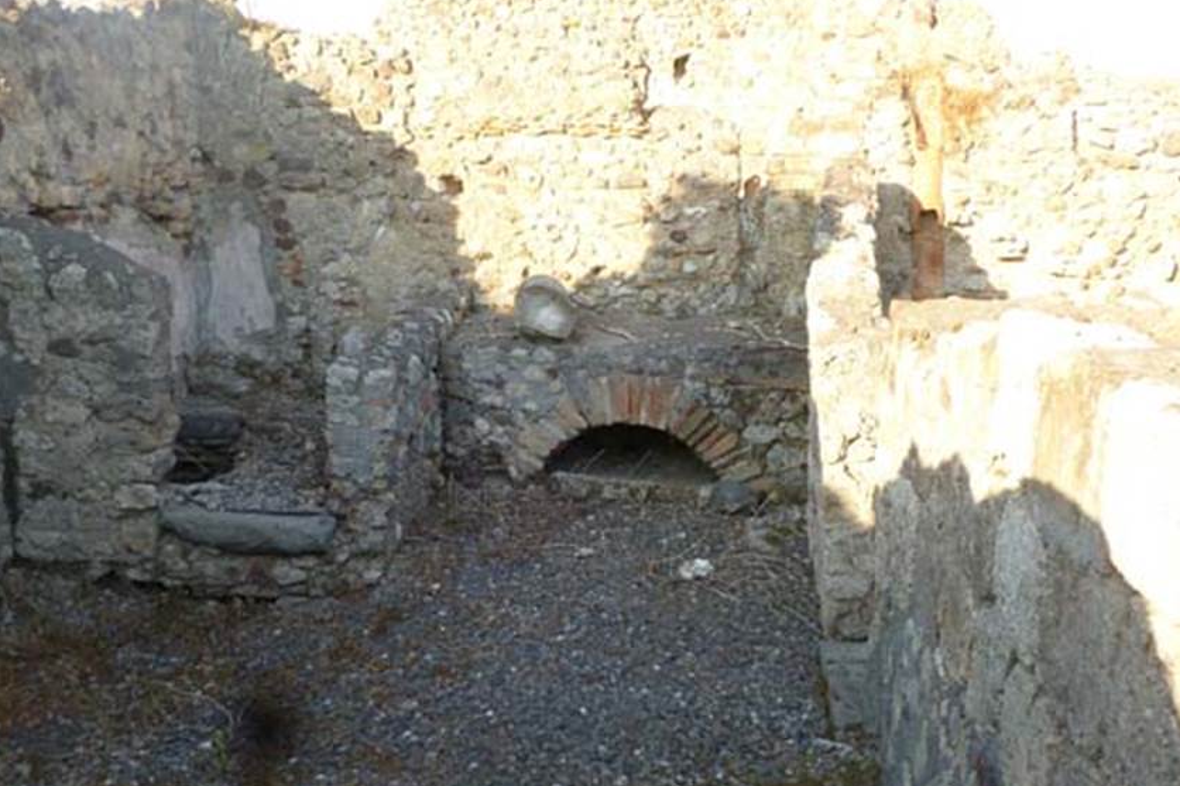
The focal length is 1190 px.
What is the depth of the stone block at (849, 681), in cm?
436.3
